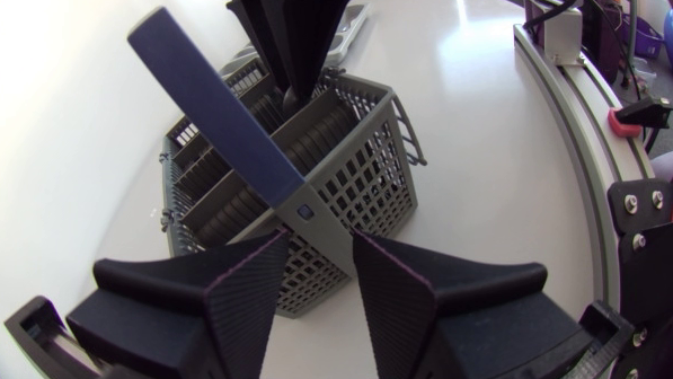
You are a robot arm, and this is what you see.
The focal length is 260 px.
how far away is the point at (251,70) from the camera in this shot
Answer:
About 26.5 cm
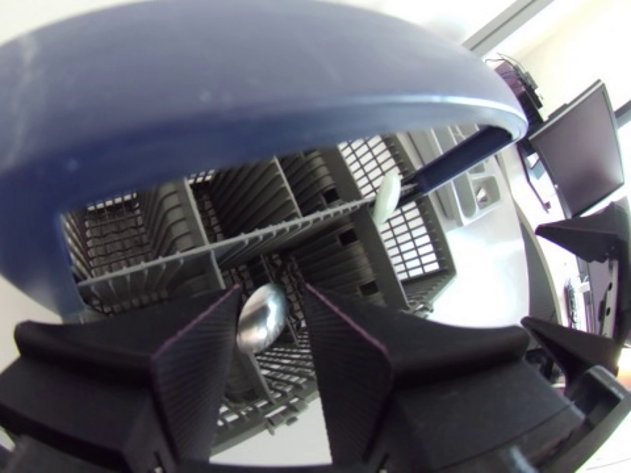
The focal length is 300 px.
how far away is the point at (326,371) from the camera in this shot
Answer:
About 8.4 cm
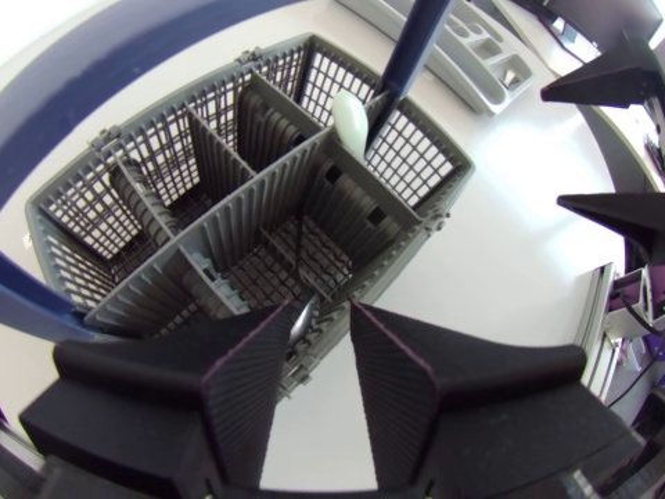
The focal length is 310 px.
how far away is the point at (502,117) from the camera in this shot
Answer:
About 40.9 cm
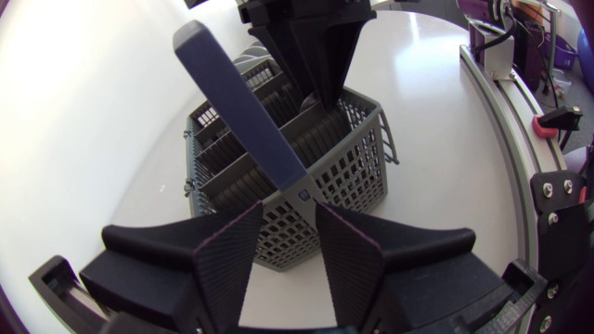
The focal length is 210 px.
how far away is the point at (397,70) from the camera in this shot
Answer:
About 33.2 cm
